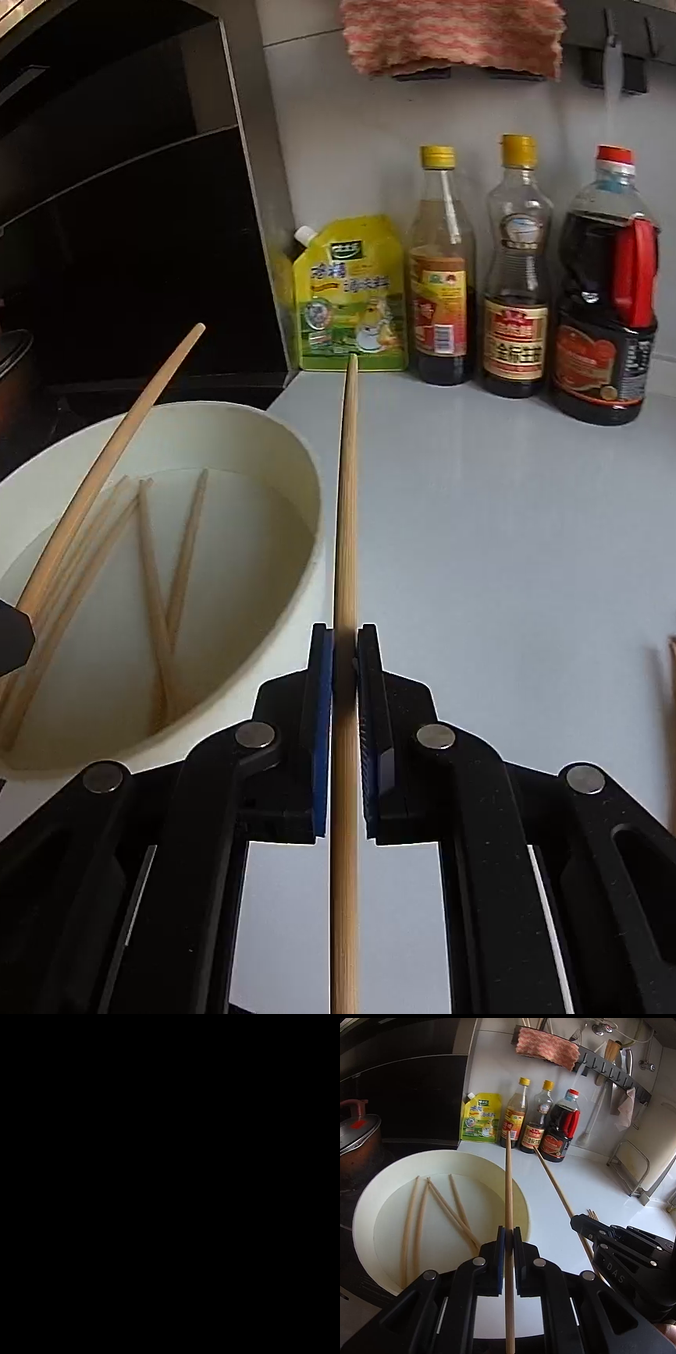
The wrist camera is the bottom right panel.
(1) the surface at [577, 1147] further from lens than the white basin at pixel [436, 1155]
Solution: yep
(2) Camera-to-surface at [439, 1132] range?
Solution: approx. 18.5 inches
(3) How far back from the surface at [443, 1107] is the surface at [618, 1147] along the optical axis?
Solution: approx. 6.9 inches
(4) How much farther into the scene does the surface at [621, 1146] lie than the surface at [446, 1118]?
Solution: approx. 5.1 inches
(5) What's the depth of the surface at [572, 1194] in this frame?
Solution: approx. 16.9 inches
